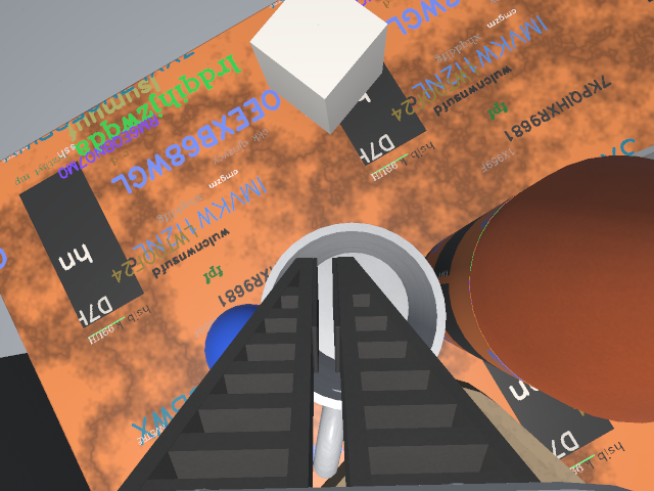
The camera sees the block located at (x=321, y=55) at a depth of 21 cm.
The spot at (x=450, y=344) appears at a camera distance of 24 cm.
The segment joining the bottle located at (x=562, y=286) and the block located at (x=321, y=55) has a length of 17 cm.
In camera coordinates, the spot at (x=478, y=186) has a depth of 25 cm.
distance from the spot at (x=102, y=29) to the spot at (x=99, y=489) is roughly 140 cm
The bottle located at (x=562, y=286) and the spot at (x=3, y=464) differ in depth, and the closer of them is the bottle located at (x=562, y=286).
Out of the spot at (x=114, y=431) and the spot at (x=102, y=29), closest to the camera is the spot at (x=114, y=431).
The spot at (x=478, y=186) and the spot at (x=450, y=344) sit about 9 cm from each other.
